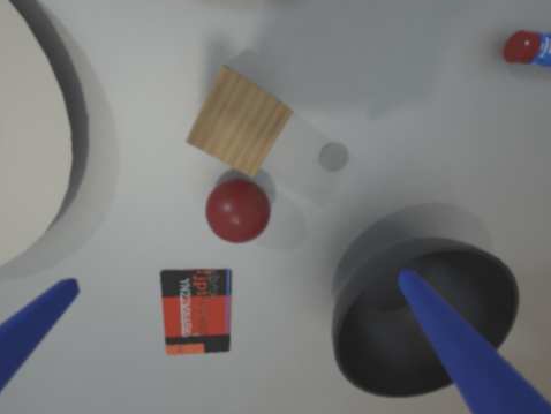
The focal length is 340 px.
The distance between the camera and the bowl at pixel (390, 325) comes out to 0.302 m.
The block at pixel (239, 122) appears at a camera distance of 0.171 m.
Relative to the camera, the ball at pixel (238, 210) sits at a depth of 0.203 m.
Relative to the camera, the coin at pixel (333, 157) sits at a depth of 0.239 m.
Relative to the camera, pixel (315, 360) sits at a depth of 0.318 m.
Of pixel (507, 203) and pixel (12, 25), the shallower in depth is pixel (12, 25).
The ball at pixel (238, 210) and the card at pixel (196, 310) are 0.118 m apart.
